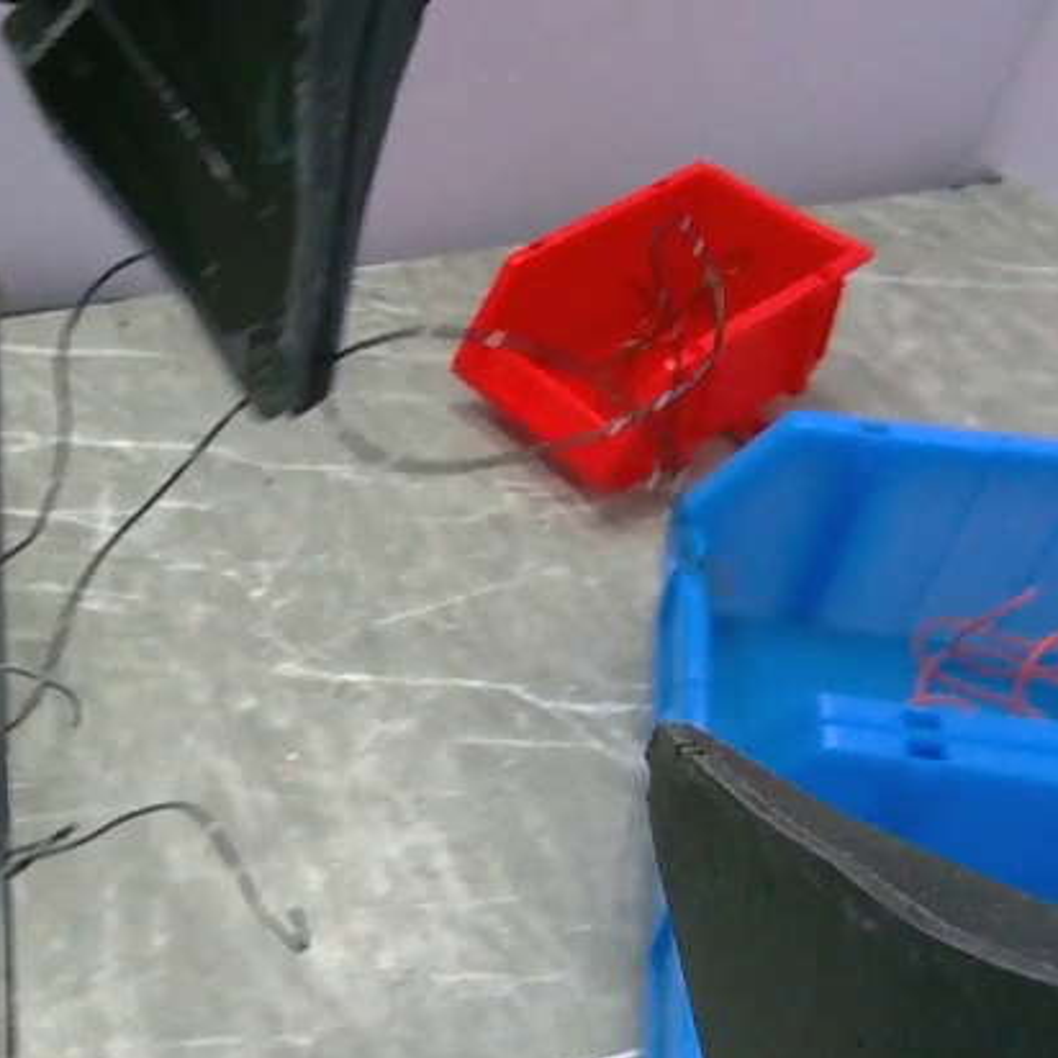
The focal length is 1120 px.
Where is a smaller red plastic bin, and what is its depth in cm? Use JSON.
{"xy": [597, 309], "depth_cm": 62.8}
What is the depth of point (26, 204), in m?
0.68
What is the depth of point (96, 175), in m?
0.21
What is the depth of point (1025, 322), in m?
0.66
